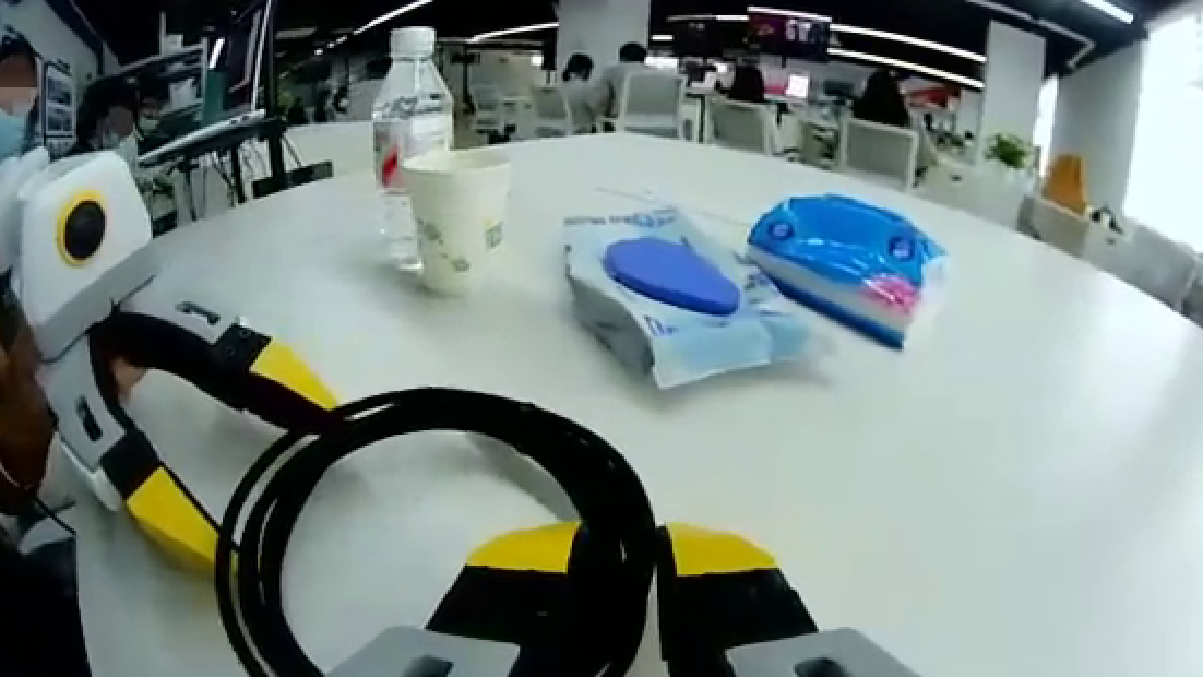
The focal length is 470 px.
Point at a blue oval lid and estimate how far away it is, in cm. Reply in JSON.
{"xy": [677, 295], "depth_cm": 25.4}
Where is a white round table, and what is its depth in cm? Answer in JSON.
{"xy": [1009, 444], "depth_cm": 17.7}
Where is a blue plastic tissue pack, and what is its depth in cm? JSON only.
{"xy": [848, 260], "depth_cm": 27.7}
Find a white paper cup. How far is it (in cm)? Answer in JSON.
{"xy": [457, 221], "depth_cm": 25.8}
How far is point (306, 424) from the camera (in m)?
0.143
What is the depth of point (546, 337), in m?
0.257
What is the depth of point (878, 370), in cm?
23.9
